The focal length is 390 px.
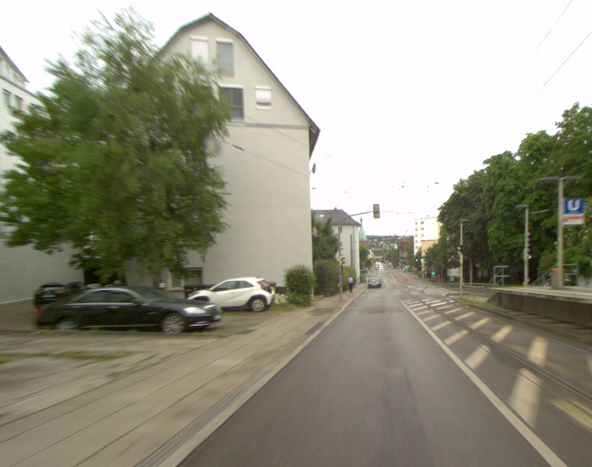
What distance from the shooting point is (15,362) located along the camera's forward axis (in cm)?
842

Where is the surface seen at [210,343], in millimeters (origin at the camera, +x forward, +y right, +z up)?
(10287, -2083, -2849)

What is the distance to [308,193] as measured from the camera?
1009 inches

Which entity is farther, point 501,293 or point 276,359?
point 501,293

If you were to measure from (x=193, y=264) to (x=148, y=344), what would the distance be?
15.5m

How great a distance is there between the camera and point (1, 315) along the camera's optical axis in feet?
75.9

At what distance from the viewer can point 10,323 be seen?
1899 cm

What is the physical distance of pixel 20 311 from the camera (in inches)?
983

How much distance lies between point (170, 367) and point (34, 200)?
14.3 m

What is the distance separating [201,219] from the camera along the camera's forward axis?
805 inches

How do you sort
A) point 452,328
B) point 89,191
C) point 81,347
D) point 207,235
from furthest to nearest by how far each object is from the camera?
point 207,235, point 89,191, point 81,347, point 452,328

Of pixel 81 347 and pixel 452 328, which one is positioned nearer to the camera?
pixel 452 328

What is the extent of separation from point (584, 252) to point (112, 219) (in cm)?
2815

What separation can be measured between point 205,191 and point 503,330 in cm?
1615

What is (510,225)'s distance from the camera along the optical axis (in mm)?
39544

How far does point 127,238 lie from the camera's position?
2009 centimetres

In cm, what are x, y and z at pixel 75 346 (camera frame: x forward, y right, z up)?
(1001, -498, -272)

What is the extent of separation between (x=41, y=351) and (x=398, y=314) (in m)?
9.16

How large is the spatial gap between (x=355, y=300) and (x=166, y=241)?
1235cm

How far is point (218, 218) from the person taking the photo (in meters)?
21.8

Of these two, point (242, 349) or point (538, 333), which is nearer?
point (538, 333)

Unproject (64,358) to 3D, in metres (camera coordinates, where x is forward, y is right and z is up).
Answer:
(8.40, -4.40, -2.52)

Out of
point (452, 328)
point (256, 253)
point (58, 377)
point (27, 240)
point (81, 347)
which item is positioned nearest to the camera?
point (58, 377)
